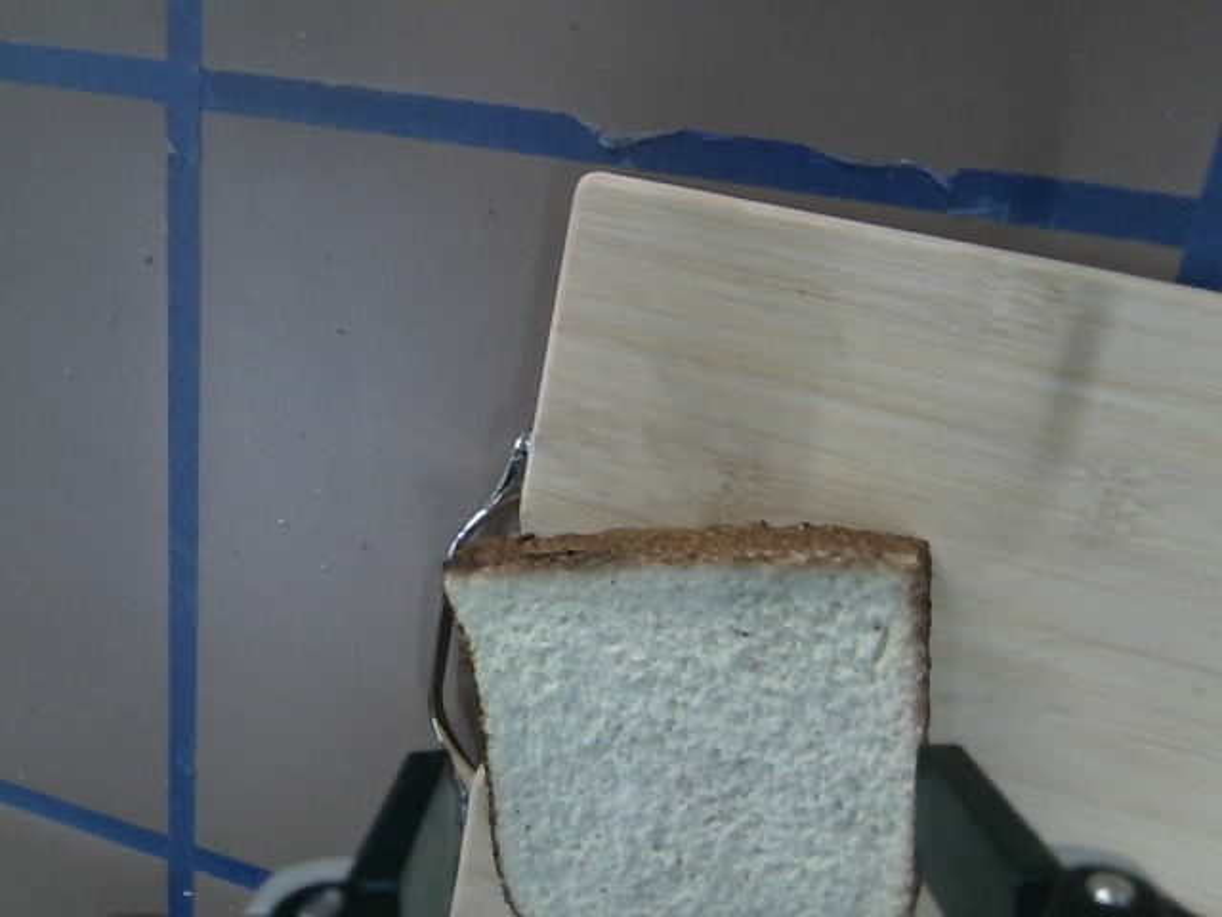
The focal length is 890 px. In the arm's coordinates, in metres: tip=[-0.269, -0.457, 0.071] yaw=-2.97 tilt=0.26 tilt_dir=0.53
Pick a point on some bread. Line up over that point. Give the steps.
Bread: at (707, 696)
Going straight down, the gripper lands at: (710, 684)
Offset right in the picture ≈ -0.001 m
Offset up in the picture ≈ -0.003 m
Picture right, in the arm's axes = (cos(yaw), sin(yaw)) = (cos(-2.97), sin(-2.97)) = (-0.985, -0.171)
Picture up, in the arm's axes = (-sin(yaw), cos(yaw)) = (0.171, -0.985)
Move = offset right × picture right + offset up × picture up = -0.001 × (-0.985, -0.171) + (-0.003) × (0.171, -0.985) = (0.000, 0.003) m
New position = tip + move = (-0.269, -0.457) + (0.000, 0.003) = (-0.269, -0.454) m
Length of the move = √(0.000² + 0.003²) = 0.003 m
Already lined up (within 0.02 m)? 0.003 < 0.02, so yes
